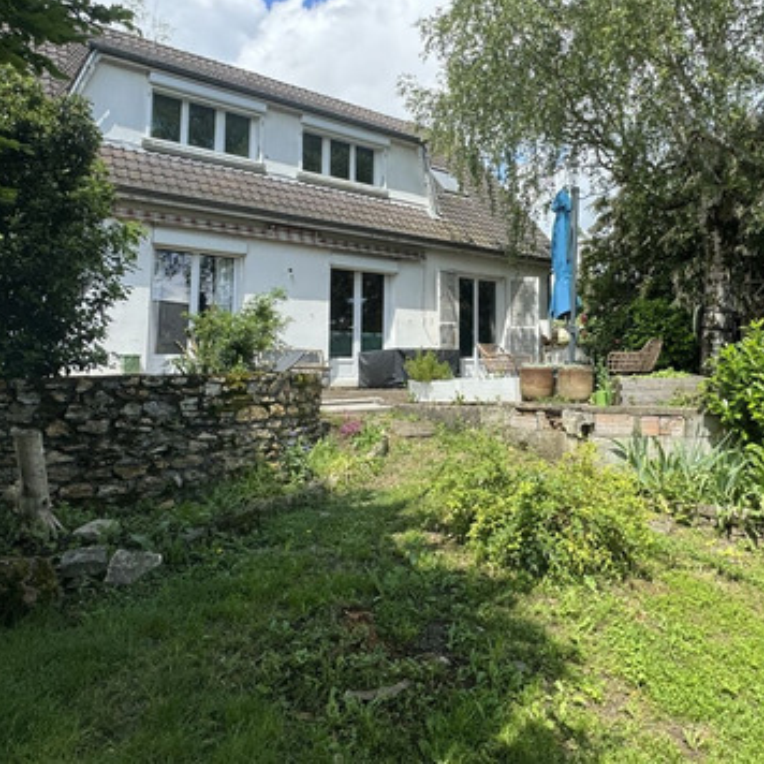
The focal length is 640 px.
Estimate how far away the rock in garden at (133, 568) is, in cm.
431.8
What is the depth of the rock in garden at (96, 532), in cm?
491.0
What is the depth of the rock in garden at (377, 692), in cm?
293.5
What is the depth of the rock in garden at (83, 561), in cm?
425.8
